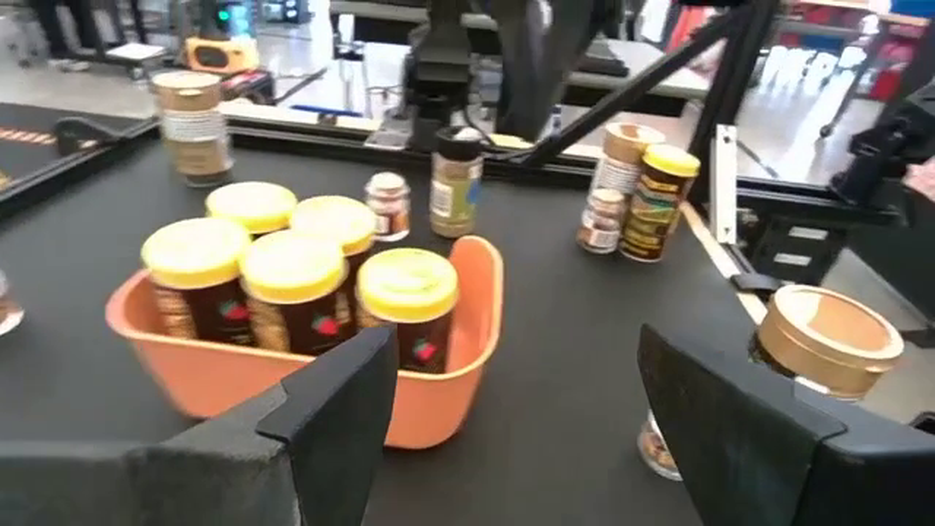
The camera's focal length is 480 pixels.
> Which border of the frame, left or right, lies furthest from the yellow-lidded jar at 294,268?
right
> Sweeping your eyes across this photo in one direction, from which side, right or left, should you start so that the yellow-lidded jar at 294,268 is seen before the wide tan-lidded jar at 826,341?
left
> Does a rightward nudge carry the wide tan-lidded jar at 826,341 away from the centre or toward the centre of the image?
away from the centre
